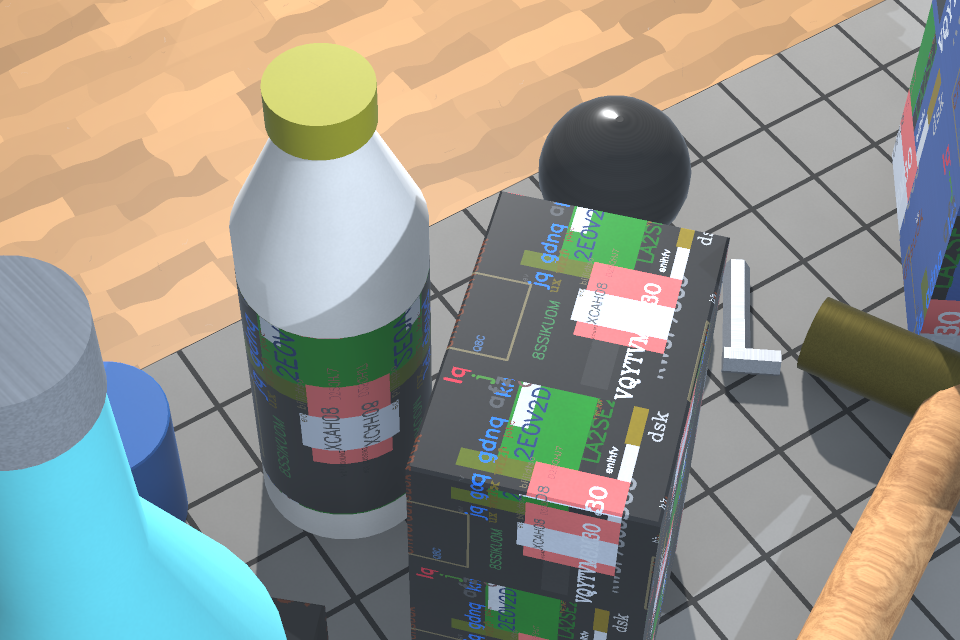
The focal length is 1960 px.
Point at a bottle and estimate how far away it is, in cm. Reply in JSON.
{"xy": [333, 297], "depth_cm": 53.2}
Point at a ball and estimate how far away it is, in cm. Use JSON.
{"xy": [617, 160], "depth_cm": 66.6}
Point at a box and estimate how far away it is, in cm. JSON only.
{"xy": [562, 428], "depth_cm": 46.8}
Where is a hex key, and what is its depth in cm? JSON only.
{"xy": [740, 327], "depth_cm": 67.5}
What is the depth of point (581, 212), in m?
0.510
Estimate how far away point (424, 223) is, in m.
0.546
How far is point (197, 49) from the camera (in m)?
1.630
